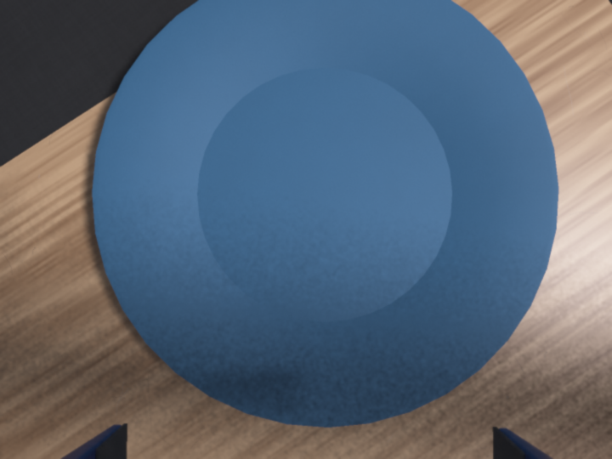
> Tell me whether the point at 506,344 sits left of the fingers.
No.
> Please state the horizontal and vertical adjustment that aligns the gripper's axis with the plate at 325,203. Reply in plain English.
0.8 centimeters right and 8.4 centimeters up to line up with the plate.
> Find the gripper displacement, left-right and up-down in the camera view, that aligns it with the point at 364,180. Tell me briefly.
Shift it 2.8 centimeters right and 9.6 centimeters up.
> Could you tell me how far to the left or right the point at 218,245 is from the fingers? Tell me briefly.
Something like 4.6 centimeters left.
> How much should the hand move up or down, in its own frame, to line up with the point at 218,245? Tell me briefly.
Go 6.3 centimeters up.
